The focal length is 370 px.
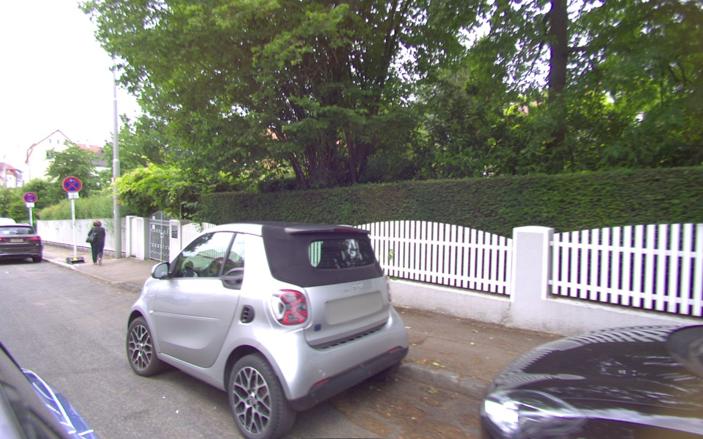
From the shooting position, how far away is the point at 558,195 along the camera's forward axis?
4.92 metres

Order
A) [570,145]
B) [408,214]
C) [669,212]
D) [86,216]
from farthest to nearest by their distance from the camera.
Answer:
[86,216], [570,145], [408,214], [669,212]

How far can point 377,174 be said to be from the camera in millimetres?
9039

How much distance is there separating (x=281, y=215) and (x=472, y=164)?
4445 millimetres

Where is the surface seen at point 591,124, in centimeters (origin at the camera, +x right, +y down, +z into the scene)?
(423, -158, 631)

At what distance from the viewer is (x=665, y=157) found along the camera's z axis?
556 centimetres

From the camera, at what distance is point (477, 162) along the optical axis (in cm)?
693

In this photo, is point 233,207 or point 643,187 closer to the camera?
point 643,187

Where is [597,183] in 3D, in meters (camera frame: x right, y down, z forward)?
(3.18, -0.43, 4.62)

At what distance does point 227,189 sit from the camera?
43.2ft

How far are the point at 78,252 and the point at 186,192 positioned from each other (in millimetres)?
12051

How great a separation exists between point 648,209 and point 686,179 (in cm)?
47

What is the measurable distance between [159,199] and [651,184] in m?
11.9

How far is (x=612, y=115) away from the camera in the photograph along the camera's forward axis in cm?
636

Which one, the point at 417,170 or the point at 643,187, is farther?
the point at 417,170

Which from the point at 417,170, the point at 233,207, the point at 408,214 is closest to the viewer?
the point at 408,214

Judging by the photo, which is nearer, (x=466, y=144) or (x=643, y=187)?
(x=643, y=187)

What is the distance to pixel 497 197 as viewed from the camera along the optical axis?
17.8 feet

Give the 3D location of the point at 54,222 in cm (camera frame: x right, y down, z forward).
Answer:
(-1924, 31, 2411)

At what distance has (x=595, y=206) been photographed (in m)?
4.68

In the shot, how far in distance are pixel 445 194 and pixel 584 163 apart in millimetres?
2448

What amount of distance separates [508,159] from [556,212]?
1984 millimetres

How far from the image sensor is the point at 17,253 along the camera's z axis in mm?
14414
